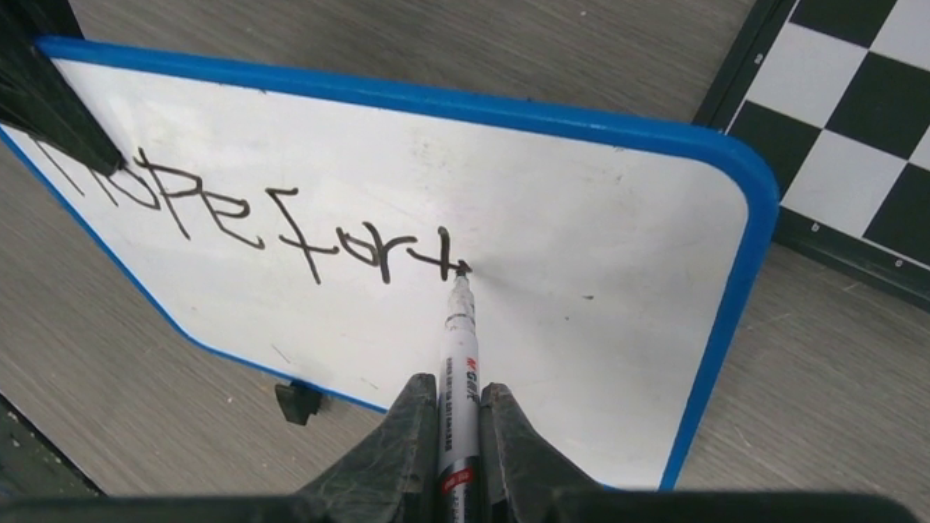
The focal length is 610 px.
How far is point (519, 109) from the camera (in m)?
0.146
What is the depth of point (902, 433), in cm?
27.2
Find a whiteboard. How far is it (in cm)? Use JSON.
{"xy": [310, 190], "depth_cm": 20.1}
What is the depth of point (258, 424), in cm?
39.6
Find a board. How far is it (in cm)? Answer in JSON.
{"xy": [893, 85], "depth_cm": 24.8}
